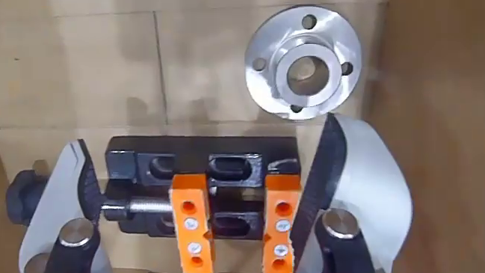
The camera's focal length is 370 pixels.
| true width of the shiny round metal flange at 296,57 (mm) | 56 |
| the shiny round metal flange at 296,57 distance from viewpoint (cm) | 16 |
